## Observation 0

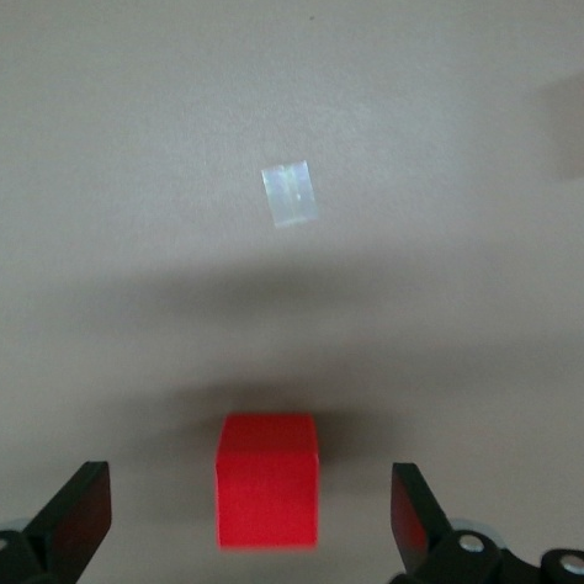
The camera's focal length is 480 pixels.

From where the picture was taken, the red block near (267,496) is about 0.22m away.
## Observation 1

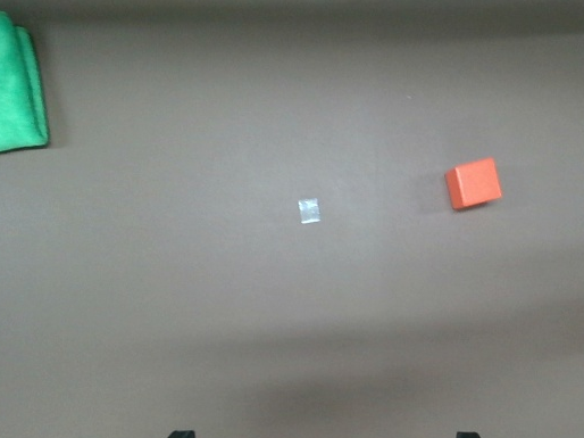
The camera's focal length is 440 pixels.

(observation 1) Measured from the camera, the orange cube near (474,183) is 0.54m away.
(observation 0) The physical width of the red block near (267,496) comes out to 0.05m.
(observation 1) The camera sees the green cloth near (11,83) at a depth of 0.54m.
